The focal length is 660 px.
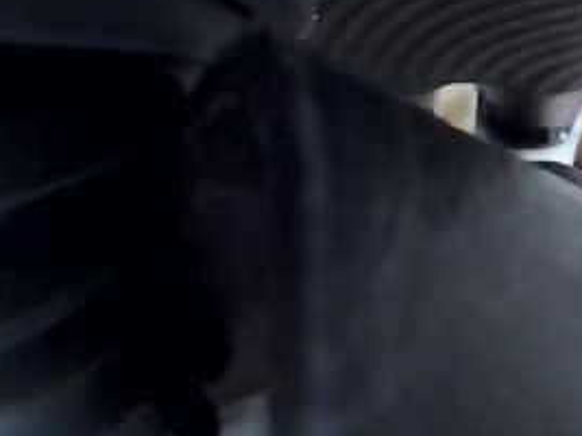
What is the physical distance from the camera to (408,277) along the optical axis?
0.082 metres

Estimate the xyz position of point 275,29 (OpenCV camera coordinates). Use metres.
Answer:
(-0.002, -0.019, 0.073)

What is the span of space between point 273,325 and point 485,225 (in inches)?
1.22

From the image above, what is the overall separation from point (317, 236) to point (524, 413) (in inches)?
1.26

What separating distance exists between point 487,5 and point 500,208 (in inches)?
1.12

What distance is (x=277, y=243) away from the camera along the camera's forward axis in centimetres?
8.0

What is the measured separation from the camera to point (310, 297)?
0.078 meters

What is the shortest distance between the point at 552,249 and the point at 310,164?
3.4cm

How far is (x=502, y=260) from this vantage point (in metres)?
0.085

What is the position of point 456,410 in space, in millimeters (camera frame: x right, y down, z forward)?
(19, 22, 75)

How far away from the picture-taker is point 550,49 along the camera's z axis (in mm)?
110

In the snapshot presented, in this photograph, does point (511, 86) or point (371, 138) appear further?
point (511, 86)

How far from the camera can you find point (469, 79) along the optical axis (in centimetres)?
11.8

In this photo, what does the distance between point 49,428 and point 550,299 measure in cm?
6.3

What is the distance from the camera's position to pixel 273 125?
8.1cm

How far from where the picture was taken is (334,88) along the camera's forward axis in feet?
0.284

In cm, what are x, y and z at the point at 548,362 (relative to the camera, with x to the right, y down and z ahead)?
(3.1, 1.7, 7.8)

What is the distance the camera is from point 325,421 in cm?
7.3

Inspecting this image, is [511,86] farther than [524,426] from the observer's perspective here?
Yes
